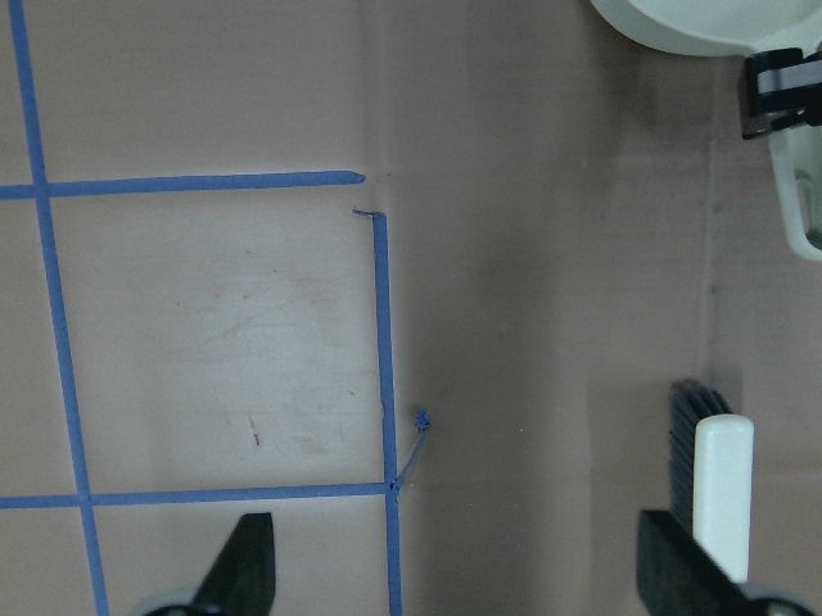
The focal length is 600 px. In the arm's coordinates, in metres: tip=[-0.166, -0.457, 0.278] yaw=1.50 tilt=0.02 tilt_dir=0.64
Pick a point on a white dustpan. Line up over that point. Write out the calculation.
White dustpan: at (669, 25)
Where the gripper would land: (427, 336)
Error right in the image ≈ 0.154 m
Error up in the image ≈ 0.203 m
Image right, in the arm's axes = (cos(yaw), sin(yaw)) = (cos(1.50), sin(1.50)) = (0.071, 0.997)
Image up, in the arm's axes = (-sin(yaw), cos(yaw)) = (-0.997, 0.071)
Move = error right * image right + error up * image up = 0.154 * (0.071, 0.997) + 0.203 * (-0.997, 0.071) = (-0.191, 0.168) m
Target = tip + move = (-0.166, -0.457) + (-0.191, 0.168) = (-0.357, -0.289) m
Distance to move = sqrt((-0.191)^2 + 0.168^2) = 0.254 m
Lined up already (within 0.02 m)? 0.254 >= 0.02, so no
